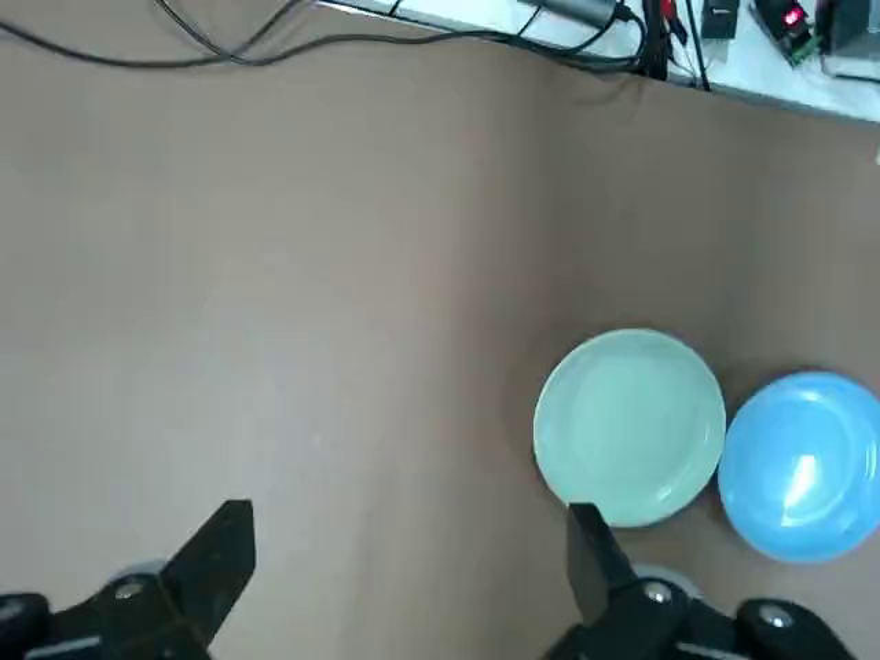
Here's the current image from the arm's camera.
Robot, is the green IKEA plate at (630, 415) under 30 in from your finger tips? -> Yes
